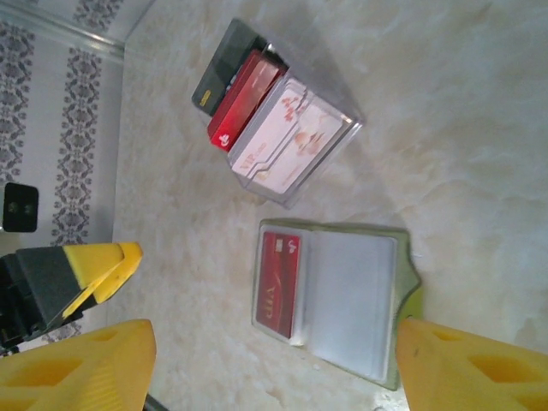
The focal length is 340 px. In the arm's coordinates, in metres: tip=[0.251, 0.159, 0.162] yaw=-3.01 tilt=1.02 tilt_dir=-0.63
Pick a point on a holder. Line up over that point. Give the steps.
Holder: pixel (351, 295)
Spot straight below the gripper: (478, 300)
Gap right in the picture ≈ -0.082 m
Gap up in the picture ≈ -0.001 m
Picture right, in the arm's axes = (cos(yaw), sin(yaw)) = (cos(-3.01), sin(-3.01)) = (-0.991, -0.131)
Picture up, in the arm's axes = (-sin(yaw), cos(yaw)) = (0.131, -0.991)
Move = gap right × picture right + gap up × picture up = -0.082 × (-0.991, -0.131) + (-0.001) × (0.131, -0.991) = (0.081, 0.012) m
New position = tip + move = (0.251, 0.159) + (0.081, 0.012) = (0.332, 0.171) m
Distance to move = √(0.081² + 0.012²) = 0.082 m
Lined up to begin with (within 0.02 m)? 0.082 ≥ 0.02, so no
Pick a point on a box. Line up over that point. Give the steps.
Box: pixel (282, 137)
Spot straight below the gripper: (478, 300)
Gap right in the picture ≈ -0.115 m
Gap up in the picture ≈ 0.121 m
Picture right, in the arm's axes = (cos(yaw), sin(yaw)) = (cos(-3.01), sin(-3.01)) = (-0.991, -0.131)
Picture up, in the arm's axes = (-sin(yaw), cos(yaw)) = (0.131, -0.991)
Move = gap right × picture right + gap up × picture up = -0.115 × (-0.991, -0.131) + 0.121 × (0.131, -0.991) = (0.130, -0.105) m
New position = tip + move = (0.251, 0.159) + (0.130, -0.105) = (0.381, 0.054) m
Distance to move = √(0.130² + (-0.105)²) = 0.167 m
Lined up to begin with (within 0.02 m)? 0.167 ≥ 0.02, so no
